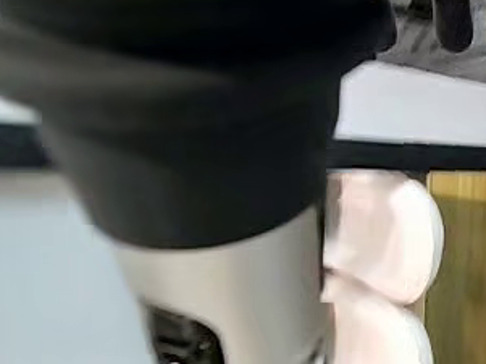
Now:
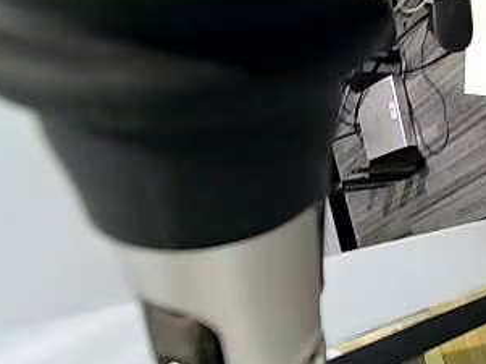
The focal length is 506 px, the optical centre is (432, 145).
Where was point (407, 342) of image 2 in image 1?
[416, 157]
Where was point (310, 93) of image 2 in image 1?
on the gripper
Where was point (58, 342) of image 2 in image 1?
hidden
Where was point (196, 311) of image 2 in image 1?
on the gripper
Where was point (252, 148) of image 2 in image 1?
on the gripper
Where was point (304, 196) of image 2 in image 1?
on the gripper
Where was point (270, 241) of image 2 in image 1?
on the gripper
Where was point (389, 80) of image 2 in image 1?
out of view
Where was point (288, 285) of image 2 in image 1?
on the gripper
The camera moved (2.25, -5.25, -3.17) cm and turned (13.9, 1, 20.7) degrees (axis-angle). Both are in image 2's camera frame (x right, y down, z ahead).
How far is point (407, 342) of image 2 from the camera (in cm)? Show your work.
Same point in image 1: (416, 157)
Lens distortion: small
Corrected for the turn = (416, 157) rotated by (-13.9, -1, -20.7) degrees = (435, 287)
Parallax in y = 287 - 342 = -55 px
Pixels from centre = 287 - 145 = 142 px
Depth = (focal length · move down - pixels from centre · move ahead) / parallax = (506 · (-5.25) - 142 · (-3.17)) / (-55) = (-2656.5 - (-450.14)) / (-55) = -2206.36 / (-55) = 40.1 cm
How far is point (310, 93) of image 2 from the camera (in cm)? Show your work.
Same point in image 1: it moves with the camera, so can't triangulate
Estimated depth ≈ 5.6 cm
